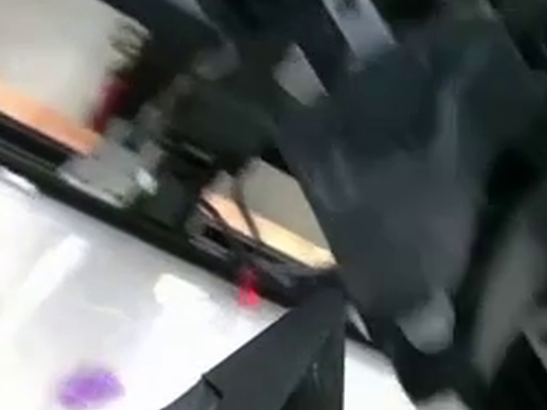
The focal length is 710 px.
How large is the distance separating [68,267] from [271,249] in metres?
0.204

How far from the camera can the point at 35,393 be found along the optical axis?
0.412 meters

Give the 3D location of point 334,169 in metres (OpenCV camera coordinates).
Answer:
(0.013, -0.007, 0.145)

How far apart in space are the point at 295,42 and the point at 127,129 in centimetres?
60.6

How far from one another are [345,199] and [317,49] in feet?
0.147

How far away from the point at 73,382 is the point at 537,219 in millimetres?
345

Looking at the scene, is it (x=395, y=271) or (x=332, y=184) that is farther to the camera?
(x=332, y=184)

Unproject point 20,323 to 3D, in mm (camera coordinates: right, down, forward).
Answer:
(-150, 72, 457)

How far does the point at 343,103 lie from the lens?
152 millimetres

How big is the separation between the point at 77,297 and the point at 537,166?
0.403 metres

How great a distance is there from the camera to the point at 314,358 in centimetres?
8.0

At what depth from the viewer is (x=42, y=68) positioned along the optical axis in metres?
3.198

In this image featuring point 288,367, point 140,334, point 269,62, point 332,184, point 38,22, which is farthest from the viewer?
point 38,22

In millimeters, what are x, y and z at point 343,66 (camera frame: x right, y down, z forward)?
(16, -31, 158)

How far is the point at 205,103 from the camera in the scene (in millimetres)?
568

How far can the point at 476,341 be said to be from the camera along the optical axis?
11.3 cm

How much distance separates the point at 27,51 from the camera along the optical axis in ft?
10.726

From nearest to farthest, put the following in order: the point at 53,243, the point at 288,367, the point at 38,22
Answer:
the point at 288,367, the point at 53,243, the point at 38,22

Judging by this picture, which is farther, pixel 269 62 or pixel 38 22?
pixel 38 22

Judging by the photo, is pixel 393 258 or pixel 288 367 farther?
pixel 393 258

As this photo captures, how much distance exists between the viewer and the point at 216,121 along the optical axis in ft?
1.872

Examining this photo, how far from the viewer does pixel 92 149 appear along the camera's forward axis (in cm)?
68.1
